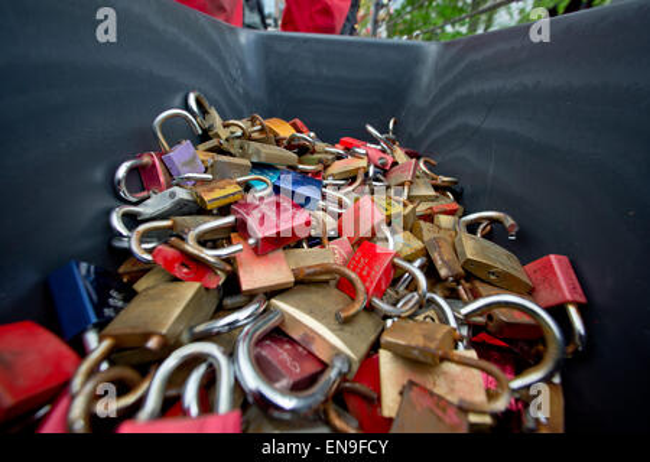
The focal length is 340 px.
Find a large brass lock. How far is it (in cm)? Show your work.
Pixel: (491, 254)
Edge pixels: (462, 218), (522, 292)
Size in pixels = sqrt((522 - 462)^2 + (292 - 218)^2) = 95 px
Actual size ≈ 5.5 cm
Depth = focal length * actual size / size in pixels = 340 * 5.5 / 95 = 19.7 cm
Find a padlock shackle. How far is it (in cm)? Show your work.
Pixel: (267, 389)
Edge pixels: (236, 344), (322, 402)
Size in pixels = sqrt((322 - 236)^2 + (402 - 344)^2) = 104 px
Actual size ≈ 3.9 cm
Depth = focal length * actual size / size in pixels = 340 * 3.9 / 104 = 12.8 cm
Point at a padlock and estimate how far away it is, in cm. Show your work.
Pixel: (150, 324)
Edge pixels: (71, 383), (217, 290)
Size in pixels = sqrt((217 - 71)^2 + (383 - 290)^2) = 173 px
Actual size ≈ 7.0 cm
Depth = focal length * actual size / size in pixels = 340 * 7.0 / 173 = 13.8 cm
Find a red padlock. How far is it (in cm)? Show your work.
Pixel: (559, 292)
Edge pixels: (542, 257), (584, 347)
Size in pixels = sqrt((584 - 542)^2 + (347 - 257)^2) = 99 px
Actual size ≈ 5.1 cm
Depth = focal length * actual size / size in pixels = 340 * 5.1 / 99 = 17.5 cm
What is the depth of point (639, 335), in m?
0.139
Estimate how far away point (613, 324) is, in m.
0.150
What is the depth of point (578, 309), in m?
0.165
